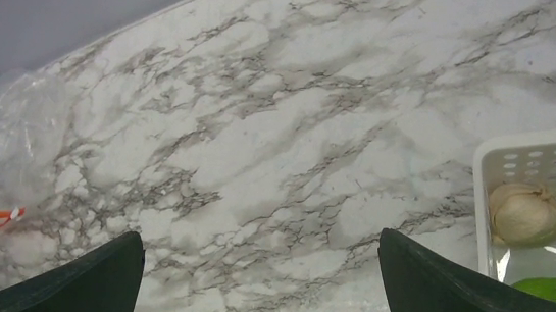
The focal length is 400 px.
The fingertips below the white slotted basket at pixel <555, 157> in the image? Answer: yes
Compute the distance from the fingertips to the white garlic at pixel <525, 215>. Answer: around 226mm
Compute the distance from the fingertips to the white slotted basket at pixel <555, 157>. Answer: around 231mm
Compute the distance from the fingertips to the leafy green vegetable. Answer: around 210mm
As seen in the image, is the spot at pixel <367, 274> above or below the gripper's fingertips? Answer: below
